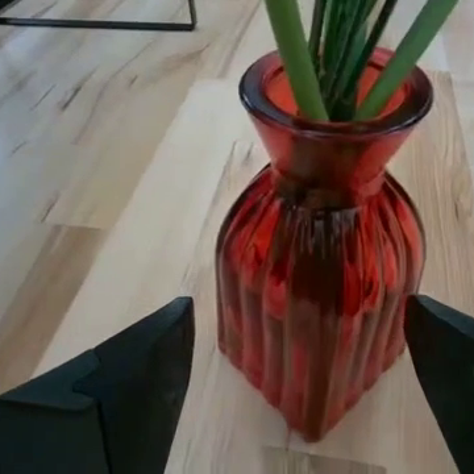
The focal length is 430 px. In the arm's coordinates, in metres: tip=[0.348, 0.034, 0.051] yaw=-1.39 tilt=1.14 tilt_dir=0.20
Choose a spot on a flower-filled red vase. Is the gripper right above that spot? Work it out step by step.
Flower-filled red vase: at (317, 282)
Where the gripper would land: (302, 338)
Gap right in the image ≈ 0.003 m
Gap up in the image ≈ 0.008 m
Image right, in the arm's axes = (cos(yaw), sin(yaw)) = (cos(-1.39), sin(-1.39)) = (0.180, -0.984)
Image up, in the arm's axes = (-sin(yaw), cos(yaw)) = (0.984, 0.180)
Move = gap right × image right + gap up × image up = 0.003 × (0.180, -0.984) + 0.008 × (0.984, 0.180) = (0.008, -0.002) m
New position = tip + move = (0.348, 0.034) + (0.008, -0.002) = (0.356, 0.032) m
Length of the move = √(0.008² + (-0.002)²) = 0.008 m
Lined up (within 0.02 m)? 0.008 < 0.02, so yes
